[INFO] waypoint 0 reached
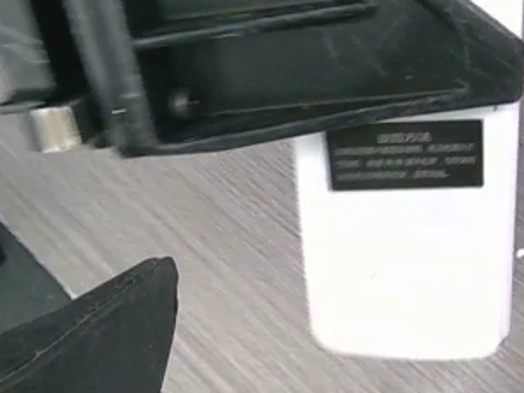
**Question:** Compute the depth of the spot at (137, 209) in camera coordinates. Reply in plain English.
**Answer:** Looks like 42.3 cm.

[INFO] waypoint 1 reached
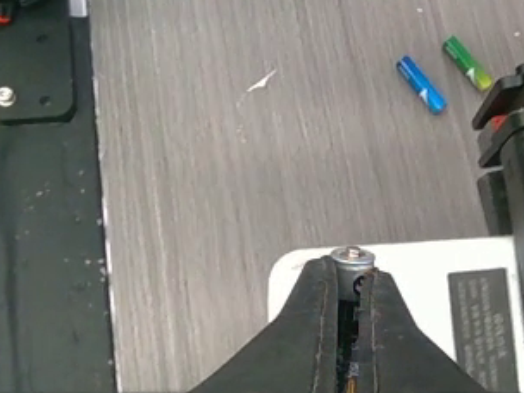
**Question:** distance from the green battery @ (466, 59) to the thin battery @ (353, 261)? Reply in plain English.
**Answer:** Around 33.6 cm.

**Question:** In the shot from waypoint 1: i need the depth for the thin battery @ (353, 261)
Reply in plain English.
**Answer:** The depth is 13.9 cm.

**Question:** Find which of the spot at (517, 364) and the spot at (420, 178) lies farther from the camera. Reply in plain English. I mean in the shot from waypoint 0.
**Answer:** The farther one is the spot at (517, 364).

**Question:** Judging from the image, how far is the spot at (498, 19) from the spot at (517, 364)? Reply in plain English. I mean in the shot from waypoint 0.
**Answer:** Straight line: 23.1 cm.

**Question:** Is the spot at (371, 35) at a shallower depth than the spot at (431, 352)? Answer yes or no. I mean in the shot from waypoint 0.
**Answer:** Yes.

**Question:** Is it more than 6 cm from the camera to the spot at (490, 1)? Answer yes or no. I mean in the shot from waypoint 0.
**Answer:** Yes.

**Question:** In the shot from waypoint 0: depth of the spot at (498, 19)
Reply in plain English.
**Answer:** It's about 13.8 cm away.

